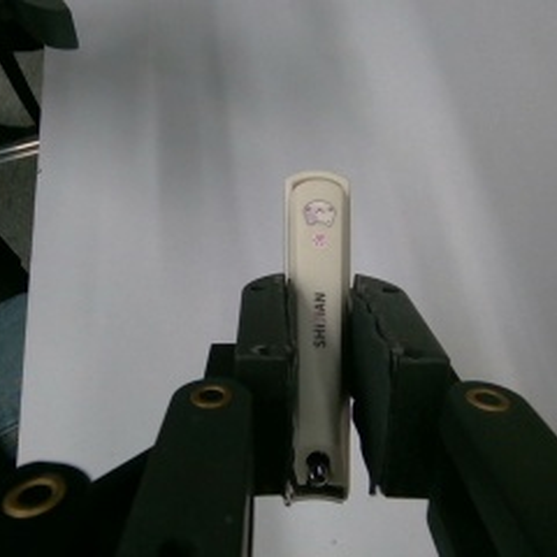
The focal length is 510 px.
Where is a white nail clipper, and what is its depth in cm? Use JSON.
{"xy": [319, 203], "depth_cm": 9.0}
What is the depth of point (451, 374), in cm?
7.2
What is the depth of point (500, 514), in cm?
5.1
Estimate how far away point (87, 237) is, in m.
0.259
